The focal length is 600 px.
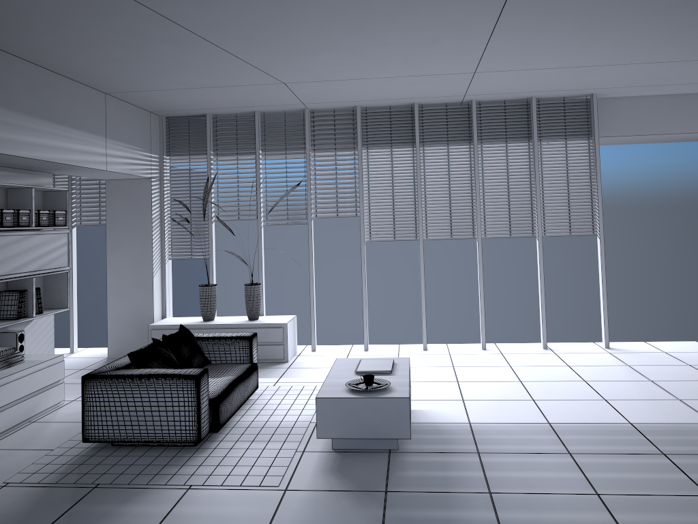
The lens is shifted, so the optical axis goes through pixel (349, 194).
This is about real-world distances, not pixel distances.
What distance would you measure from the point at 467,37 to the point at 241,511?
3741 millimetres

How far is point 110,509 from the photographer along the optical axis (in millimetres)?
3435

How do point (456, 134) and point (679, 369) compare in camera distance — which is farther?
point (456, 134)

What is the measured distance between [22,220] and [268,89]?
2.72m

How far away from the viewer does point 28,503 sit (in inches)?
140

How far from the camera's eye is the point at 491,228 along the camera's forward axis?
7461 mm

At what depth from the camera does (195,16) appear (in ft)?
13.7

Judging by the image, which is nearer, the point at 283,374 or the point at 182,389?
the point at 182,389

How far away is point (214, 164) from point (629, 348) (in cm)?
559

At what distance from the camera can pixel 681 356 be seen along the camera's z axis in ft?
21.7

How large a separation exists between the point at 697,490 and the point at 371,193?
4.83 metres

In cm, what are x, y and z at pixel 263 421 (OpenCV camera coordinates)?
(-69, 183, 486)

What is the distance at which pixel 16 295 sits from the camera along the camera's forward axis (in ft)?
18.0

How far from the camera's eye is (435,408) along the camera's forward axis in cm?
508

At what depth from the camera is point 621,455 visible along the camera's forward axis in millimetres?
3972

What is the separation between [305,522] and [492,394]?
2.69 m

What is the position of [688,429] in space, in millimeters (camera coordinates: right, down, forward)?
(2486, 1716, 4404)

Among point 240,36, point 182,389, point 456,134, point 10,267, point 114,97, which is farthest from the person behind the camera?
point 456,134

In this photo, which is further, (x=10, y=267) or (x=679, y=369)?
(x=679, y=369)

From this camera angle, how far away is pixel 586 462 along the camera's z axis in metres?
3.88

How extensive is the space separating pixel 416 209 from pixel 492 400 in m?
2.84

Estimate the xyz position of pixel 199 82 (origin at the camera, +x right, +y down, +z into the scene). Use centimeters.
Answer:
(-151, -114, 608)

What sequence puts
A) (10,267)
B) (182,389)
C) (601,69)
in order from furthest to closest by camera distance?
(601,69) → (10,267) → (182,389)
